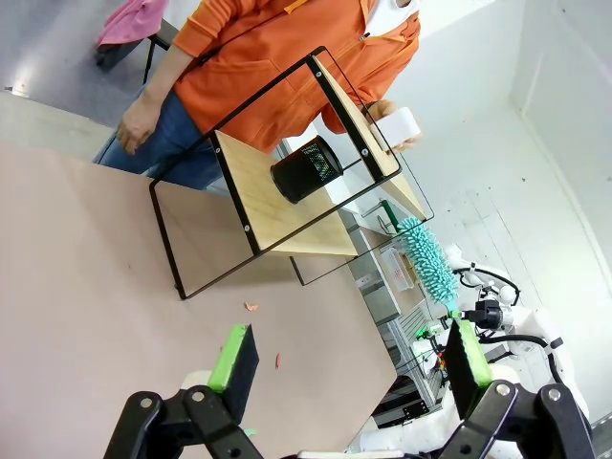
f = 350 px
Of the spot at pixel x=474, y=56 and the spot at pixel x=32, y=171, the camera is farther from the spot at pixel x=474, y=56.
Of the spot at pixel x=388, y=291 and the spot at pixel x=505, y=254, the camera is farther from the spot at pixel x=505, y=254.
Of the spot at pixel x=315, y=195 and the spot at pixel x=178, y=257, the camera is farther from the spot at pixel x=315, y=195.
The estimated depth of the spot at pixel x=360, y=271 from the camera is 1.74 m.
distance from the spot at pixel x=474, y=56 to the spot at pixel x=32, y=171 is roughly 2.86 m
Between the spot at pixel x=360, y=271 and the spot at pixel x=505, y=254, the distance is 1.57 m.
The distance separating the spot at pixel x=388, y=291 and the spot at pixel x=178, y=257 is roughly 1.33 m.
